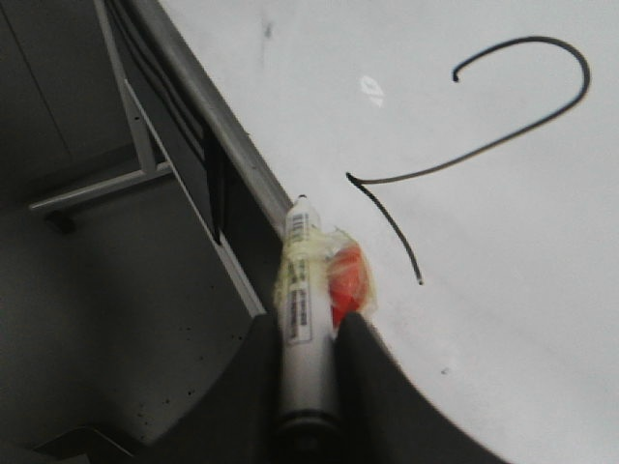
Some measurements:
[request] What's the straight distance from point <450, 400> over to point <396, 224> in mm? Just the number.
[reply] 92
[request] What's the distance from my viewpoint to point <316, 253> in mm? Just the number.
[reply] 184
[request] Not the pixel distance, the real one: how far is point <614, 407> from point <20, 360> in mm? Just the number.
[reply] 1186
[request] Any idea how far point <316, 253> is from point <17, 386> in mm? Just the number.
[reply] 1119
[request] Point <20, 360> or point <301, 186>: which one is farther away from the camera?
[reply] point <20, 360>
[request] So is point <450, 400> further from the camera than 100 mm, would you say?
[reply] Yes
